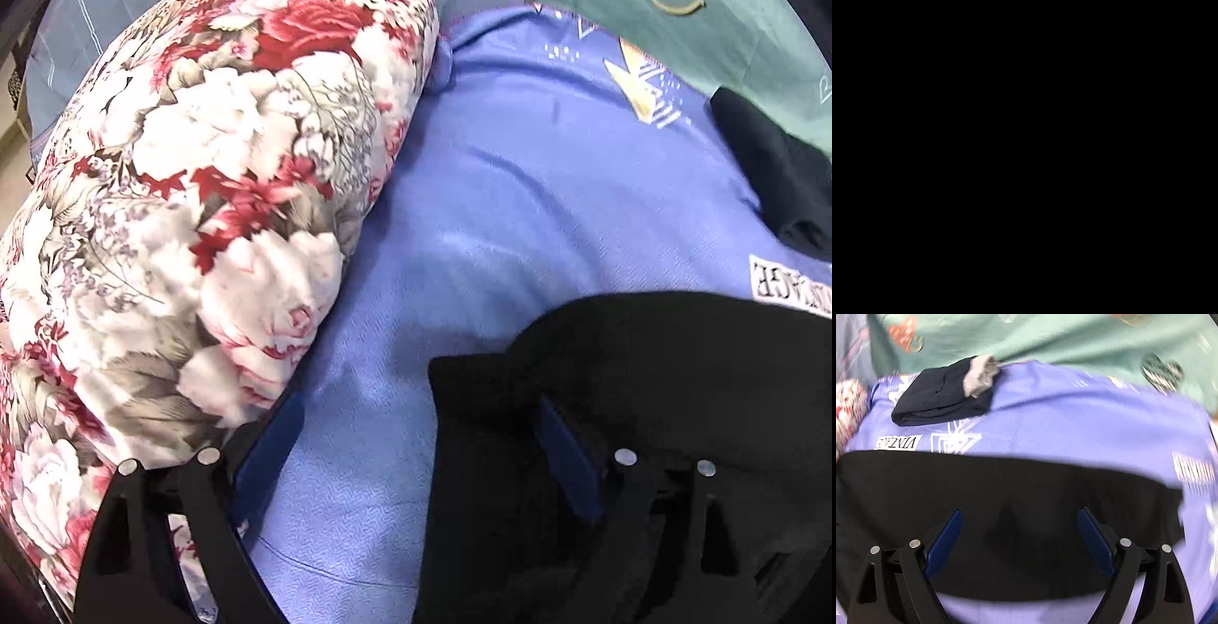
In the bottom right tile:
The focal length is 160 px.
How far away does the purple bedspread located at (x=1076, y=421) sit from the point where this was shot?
Approximately 22.8 cm.
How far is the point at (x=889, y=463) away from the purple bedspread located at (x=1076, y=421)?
Approximately 32.0 cm.
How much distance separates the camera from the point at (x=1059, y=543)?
Approximately 14.1 cm.
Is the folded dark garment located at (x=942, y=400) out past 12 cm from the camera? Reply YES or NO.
YES.
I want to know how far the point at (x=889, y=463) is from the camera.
Approximately 20.6 cm.
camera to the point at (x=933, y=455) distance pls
Approximately 21.2 cm.
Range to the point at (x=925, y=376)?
Approximately 27.8 cm.
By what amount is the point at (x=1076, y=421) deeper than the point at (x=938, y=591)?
Approximately 12.0 cm.
